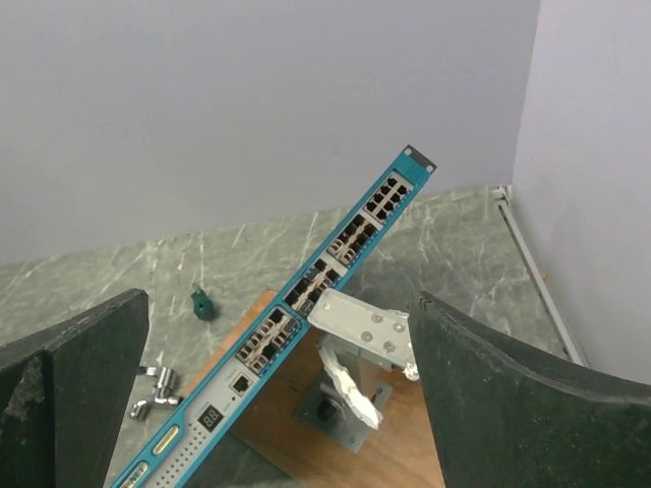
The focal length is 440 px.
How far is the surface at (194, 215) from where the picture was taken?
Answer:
Depth: 87.1 cm.
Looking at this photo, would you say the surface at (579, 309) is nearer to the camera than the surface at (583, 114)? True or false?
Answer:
False.
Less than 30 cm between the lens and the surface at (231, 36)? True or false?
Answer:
False.
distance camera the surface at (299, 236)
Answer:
84.3 cm or so.
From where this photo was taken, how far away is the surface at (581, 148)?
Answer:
Its depth is about 56.9 cm.
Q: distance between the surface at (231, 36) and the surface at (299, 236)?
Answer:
Estimated: 37.0 cm.
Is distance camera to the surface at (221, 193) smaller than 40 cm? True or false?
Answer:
False.
